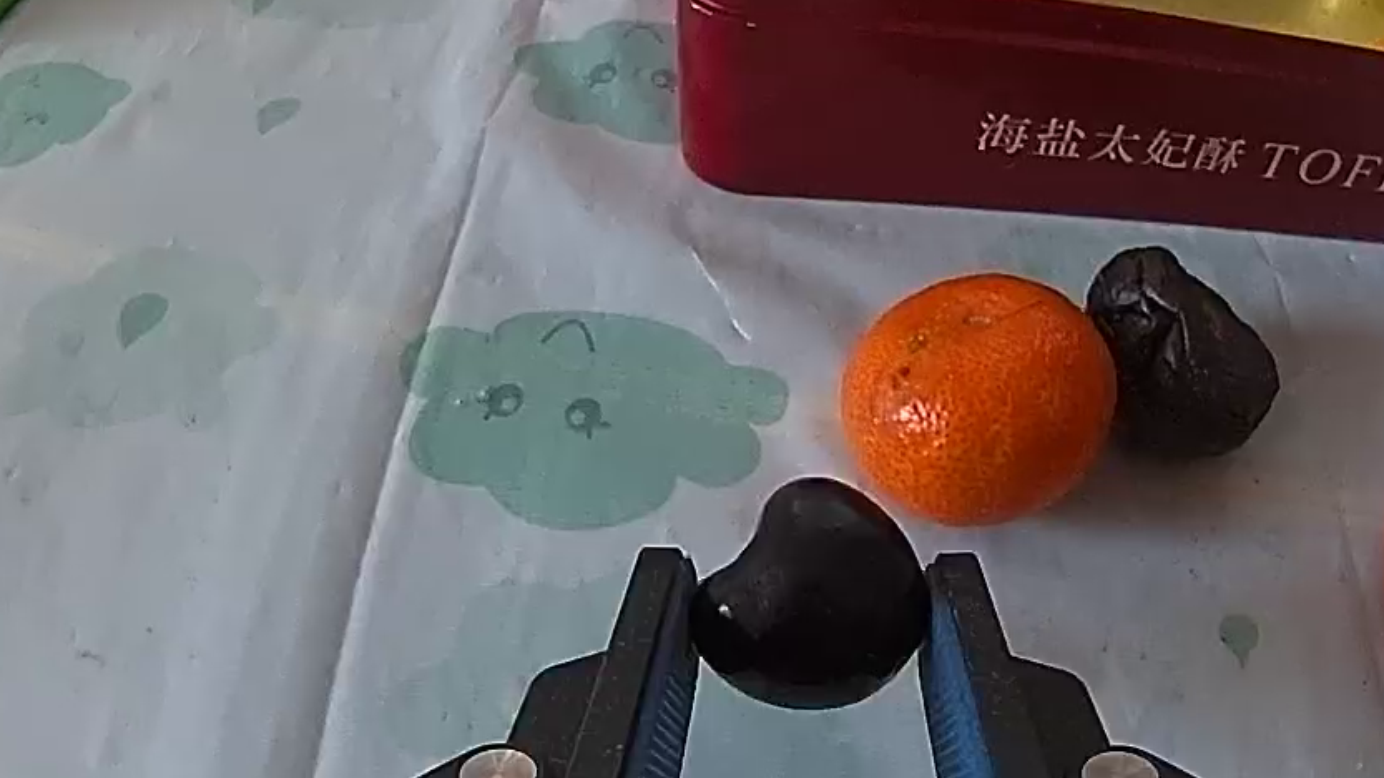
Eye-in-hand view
Question: I'm curious how wide the small dark fruit at (813, 594) is. Roughly is fine. Write 'absent' for anything that's not in the picture.
Answer: I'd put it at 2cm.

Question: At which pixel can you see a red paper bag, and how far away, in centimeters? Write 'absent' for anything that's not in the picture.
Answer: absent

Question: Point to the red toffee tin, then give the depth in centimeters. Write 'absent' for anything that's not in the picture.
Answer: (1130, 135), 19cm

Question: At which pixel can you see a wrinkled dark fruit, and how far away, in centimeters? Write 'absent' for anything that's not in the picture.
Answer: (1185, 351), 16cm

